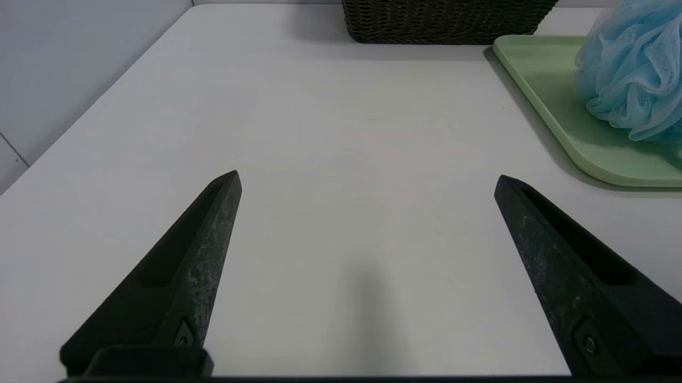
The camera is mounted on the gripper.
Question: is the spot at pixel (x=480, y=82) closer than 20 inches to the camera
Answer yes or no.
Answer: yes

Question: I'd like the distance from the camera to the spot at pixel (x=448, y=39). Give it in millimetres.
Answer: 431 millimetres

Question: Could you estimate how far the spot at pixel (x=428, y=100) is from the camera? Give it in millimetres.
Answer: 338 millimetres

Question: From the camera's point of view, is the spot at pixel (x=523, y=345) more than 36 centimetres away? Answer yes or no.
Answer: no

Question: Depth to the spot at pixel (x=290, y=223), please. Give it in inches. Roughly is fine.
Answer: 9 inches

